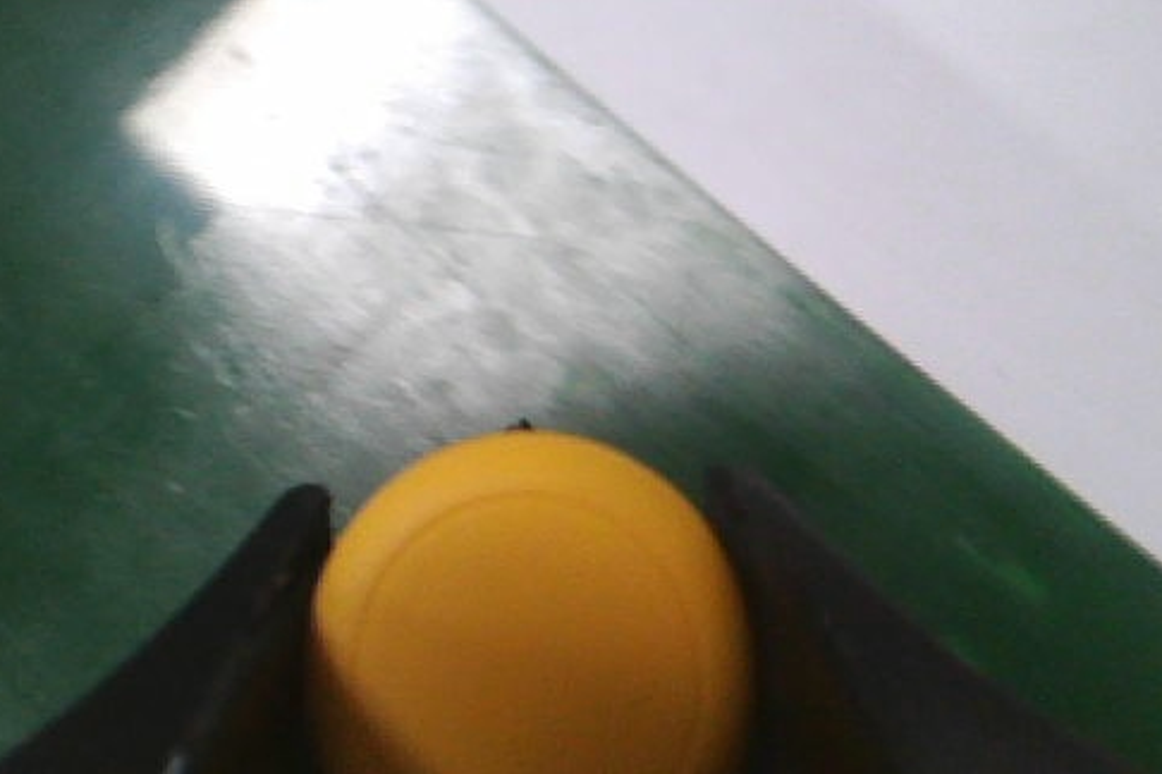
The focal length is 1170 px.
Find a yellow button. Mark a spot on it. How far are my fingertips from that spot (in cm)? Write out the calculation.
Where the fingertips would meet: pixel (541, 574), depth: about 11.7 cm
Yellow button: pixel (531, 639), depth: about 9.3 cm
Ahead = object depth - fingertip depth = 9.3 - 11.7 = -2.4 cm
Right of the fingertips: about -0.1 cm
Down from the fingertips: about -0.2 cm
Distance = sqrt(ahead^2 + right^2 + down^2) = sqrt((-2.4)^2 + (-0.1)^2 + (-0.2)^2) = 2.4 cm
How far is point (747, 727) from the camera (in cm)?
9.5
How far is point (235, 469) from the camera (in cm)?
18.9
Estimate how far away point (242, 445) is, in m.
0.189
